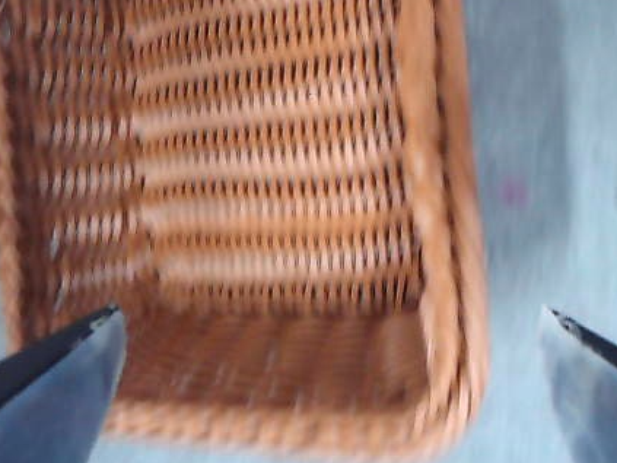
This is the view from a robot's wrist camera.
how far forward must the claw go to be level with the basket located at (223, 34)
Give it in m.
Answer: ~0.174 m
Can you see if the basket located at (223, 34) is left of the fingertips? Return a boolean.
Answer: True
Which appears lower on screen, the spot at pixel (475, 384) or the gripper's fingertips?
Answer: The spot at pixel (475, 384)
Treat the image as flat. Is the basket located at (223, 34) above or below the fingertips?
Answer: Above
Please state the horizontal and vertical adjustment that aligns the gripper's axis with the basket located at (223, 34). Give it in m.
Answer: 0.051 m left and 0.035 m up
